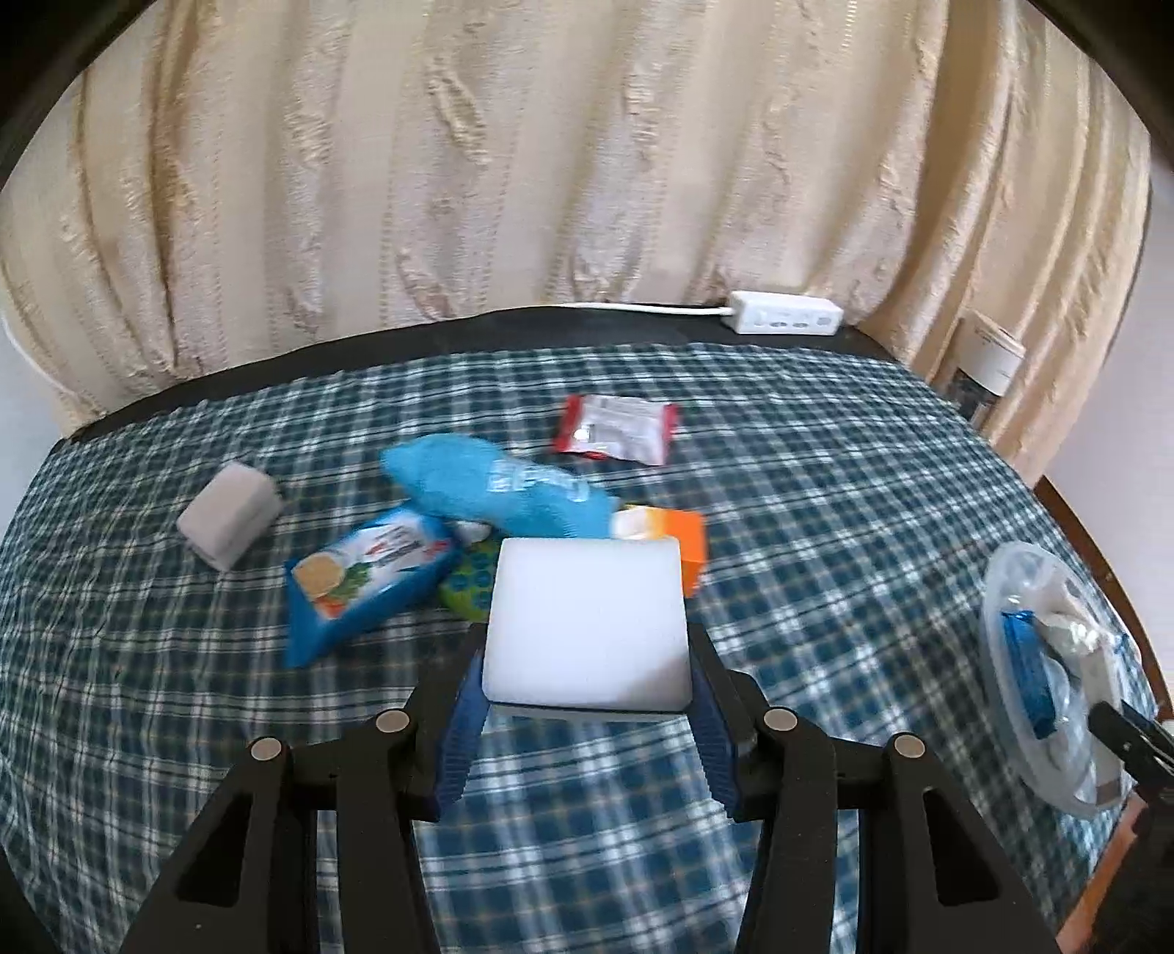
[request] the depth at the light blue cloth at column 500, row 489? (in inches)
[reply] About 7.5 inches.
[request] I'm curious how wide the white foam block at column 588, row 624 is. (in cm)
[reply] That'd be about 4.9 centimeters.
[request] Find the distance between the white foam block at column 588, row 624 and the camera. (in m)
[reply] 0.107 meters from the camera.
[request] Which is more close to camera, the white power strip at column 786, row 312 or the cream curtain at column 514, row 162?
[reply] The cream curtain, by the look of it.
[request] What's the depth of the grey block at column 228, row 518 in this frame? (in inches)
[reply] Approximately 7.7 inches.
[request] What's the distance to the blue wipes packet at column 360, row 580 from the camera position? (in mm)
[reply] About 188 millimeters.
